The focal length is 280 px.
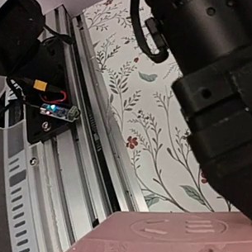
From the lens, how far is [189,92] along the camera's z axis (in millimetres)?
88

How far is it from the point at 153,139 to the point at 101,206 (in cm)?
8.7

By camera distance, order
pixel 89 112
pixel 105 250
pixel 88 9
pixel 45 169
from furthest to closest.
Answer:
pixel 88 9 → pixel 89 112 → pixel 45 169 → pixel 105 250

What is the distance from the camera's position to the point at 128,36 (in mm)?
404

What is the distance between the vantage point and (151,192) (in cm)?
26.7

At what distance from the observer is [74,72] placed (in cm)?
40.1

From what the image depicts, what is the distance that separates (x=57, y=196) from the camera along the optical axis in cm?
30.3

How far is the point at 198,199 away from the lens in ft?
0.809

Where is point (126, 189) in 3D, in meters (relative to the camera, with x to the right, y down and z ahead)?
(0.000, 0.063, 0.278)

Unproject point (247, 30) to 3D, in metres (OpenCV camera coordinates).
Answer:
(0.048, -0.039, 0.102)

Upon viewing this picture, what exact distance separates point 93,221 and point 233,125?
22.8cm

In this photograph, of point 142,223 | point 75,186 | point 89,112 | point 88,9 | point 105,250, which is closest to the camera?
point 105,250

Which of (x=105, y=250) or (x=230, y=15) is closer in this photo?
(x=105, y=250)

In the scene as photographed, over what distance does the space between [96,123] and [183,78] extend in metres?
0.254

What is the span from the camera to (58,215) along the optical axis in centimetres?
29.1

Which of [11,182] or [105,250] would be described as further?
[11,182]

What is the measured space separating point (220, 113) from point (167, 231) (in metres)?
0.041

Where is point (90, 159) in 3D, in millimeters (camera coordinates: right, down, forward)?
(-40, 37, 312)

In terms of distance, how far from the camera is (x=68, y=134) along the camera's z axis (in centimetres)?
34.4

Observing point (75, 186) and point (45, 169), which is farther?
point (45, 169)

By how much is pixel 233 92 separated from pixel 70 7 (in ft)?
1.746

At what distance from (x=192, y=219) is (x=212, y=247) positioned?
0.108ft

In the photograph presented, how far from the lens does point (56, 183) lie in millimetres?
312
